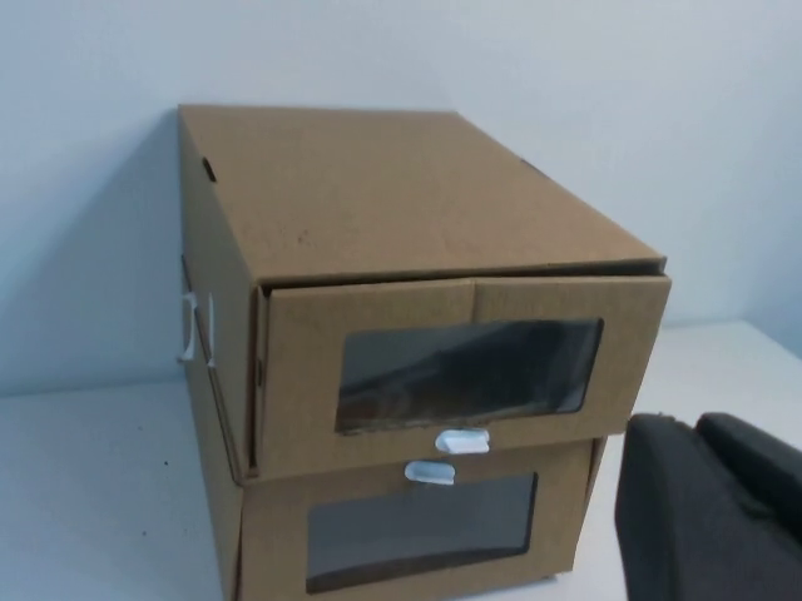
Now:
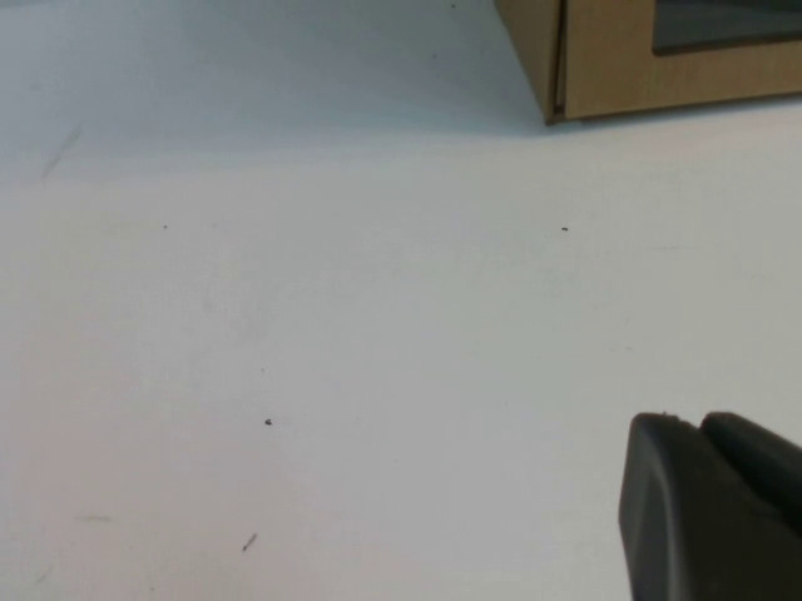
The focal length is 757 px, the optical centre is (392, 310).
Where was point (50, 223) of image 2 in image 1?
out of view
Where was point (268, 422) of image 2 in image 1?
out of view
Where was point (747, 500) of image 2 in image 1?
on the gripper
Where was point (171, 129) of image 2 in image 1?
out of view
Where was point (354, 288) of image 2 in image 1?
out of view
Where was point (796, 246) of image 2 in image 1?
out of view
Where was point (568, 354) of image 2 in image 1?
out of view
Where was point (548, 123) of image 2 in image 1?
out of view
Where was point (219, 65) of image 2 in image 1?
out of view
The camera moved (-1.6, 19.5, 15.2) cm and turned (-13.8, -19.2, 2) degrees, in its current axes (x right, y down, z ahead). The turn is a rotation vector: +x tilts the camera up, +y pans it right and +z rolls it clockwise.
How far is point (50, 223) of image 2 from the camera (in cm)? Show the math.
Same point in image 1: out of view, so can't triangulate
Estimated depth ~ 40.6 cm
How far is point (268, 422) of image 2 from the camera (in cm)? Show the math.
Same point in image 1: out of view, so can't triangulate
Estimated depth ~ 28.9 cm
